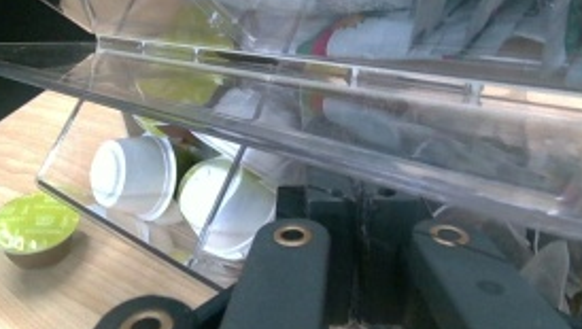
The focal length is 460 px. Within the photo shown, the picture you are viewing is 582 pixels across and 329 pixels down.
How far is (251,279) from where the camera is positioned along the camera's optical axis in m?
0.063

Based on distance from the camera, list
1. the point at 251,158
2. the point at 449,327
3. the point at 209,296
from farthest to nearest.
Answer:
the point at 209,296, the point at 251,158, the point at 449,327

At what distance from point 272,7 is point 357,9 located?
1.16 inches

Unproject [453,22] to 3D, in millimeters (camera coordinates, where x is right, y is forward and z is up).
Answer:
(46, 128, 41)

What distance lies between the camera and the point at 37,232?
300mm

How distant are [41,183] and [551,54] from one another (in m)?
0.249

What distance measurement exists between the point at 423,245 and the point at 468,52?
0.257ft

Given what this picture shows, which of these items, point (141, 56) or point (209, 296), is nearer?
point (141, 56)

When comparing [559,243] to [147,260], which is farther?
[147,260]

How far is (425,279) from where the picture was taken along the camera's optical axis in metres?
0.067

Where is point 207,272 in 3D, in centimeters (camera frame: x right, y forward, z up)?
(-3.2, 17.9, -4.1)

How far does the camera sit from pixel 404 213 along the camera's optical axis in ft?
0.264

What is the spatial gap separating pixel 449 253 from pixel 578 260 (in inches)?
3.33

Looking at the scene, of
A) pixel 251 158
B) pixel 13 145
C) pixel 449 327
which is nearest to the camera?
pixel 449 327

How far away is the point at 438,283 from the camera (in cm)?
6.2

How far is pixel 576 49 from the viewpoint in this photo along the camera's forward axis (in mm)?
111

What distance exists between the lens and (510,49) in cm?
12.6

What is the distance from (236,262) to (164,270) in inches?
4.39

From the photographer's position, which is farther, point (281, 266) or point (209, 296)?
point (209, 296)

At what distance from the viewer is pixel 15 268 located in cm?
33.1

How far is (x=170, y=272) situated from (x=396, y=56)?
206 millimetres

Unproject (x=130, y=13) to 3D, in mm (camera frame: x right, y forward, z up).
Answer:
(-77, 219, 73)

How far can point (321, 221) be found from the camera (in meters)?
0.080
